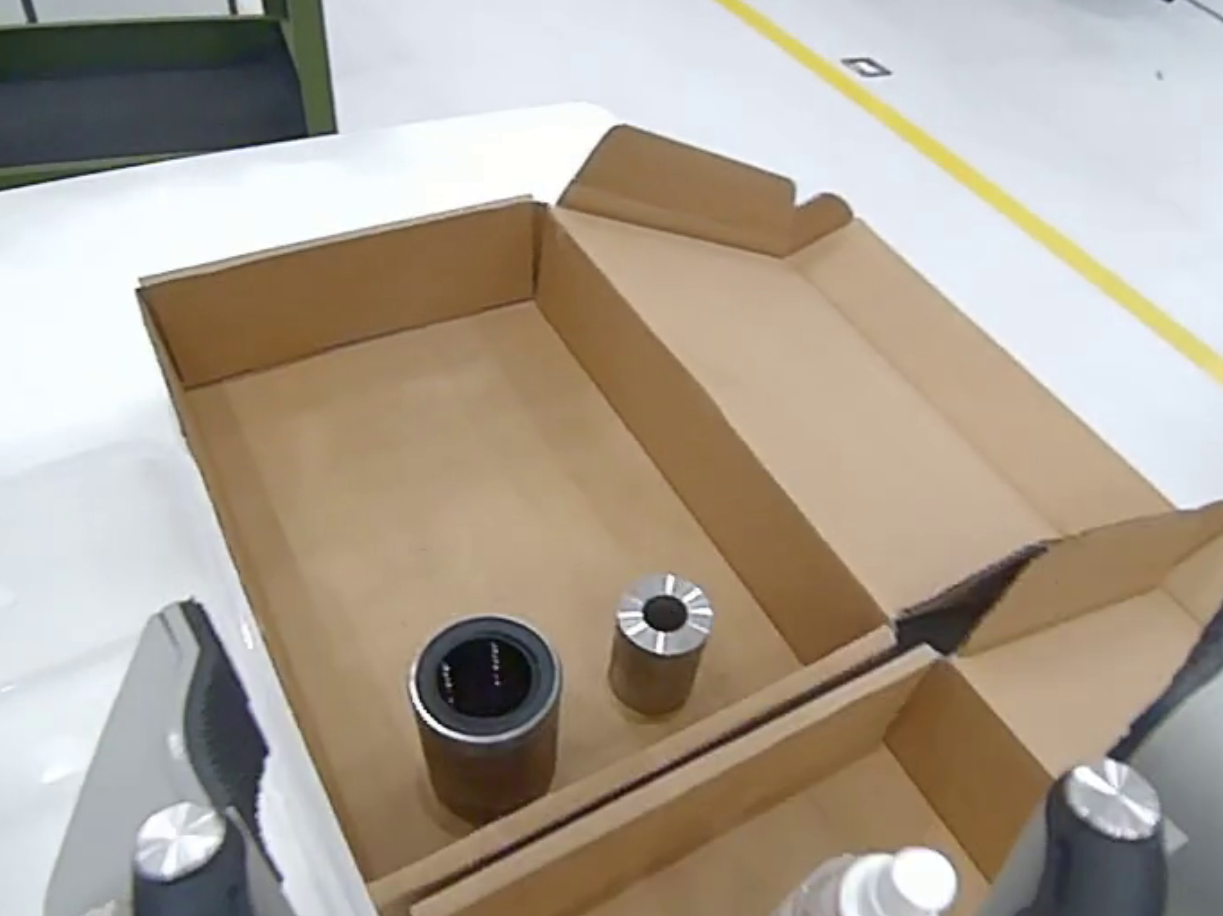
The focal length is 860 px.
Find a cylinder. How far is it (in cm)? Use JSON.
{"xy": [486, 680], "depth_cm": 31.3}
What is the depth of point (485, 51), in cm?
201.3
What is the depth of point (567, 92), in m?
1.943
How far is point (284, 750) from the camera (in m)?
0.245
